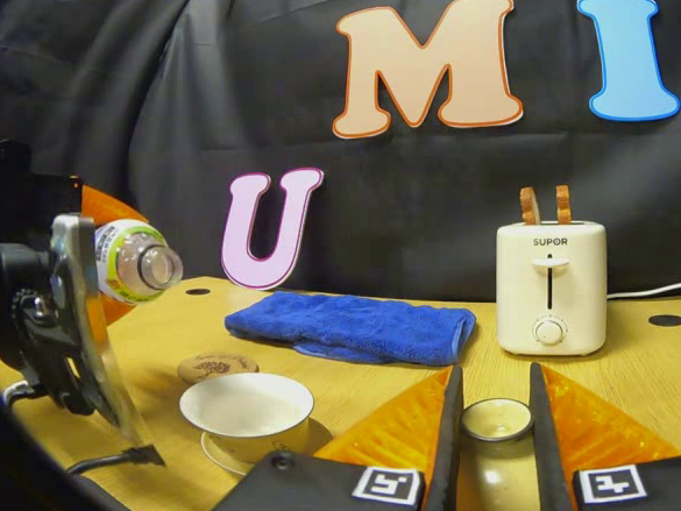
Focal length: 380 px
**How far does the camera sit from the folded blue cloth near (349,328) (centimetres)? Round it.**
49

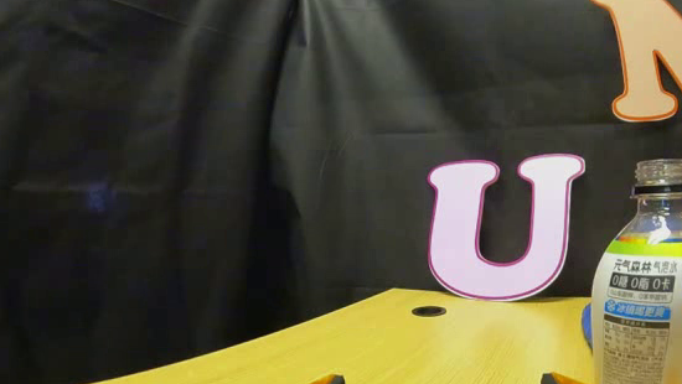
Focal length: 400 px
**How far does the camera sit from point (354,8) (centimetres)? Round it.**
90

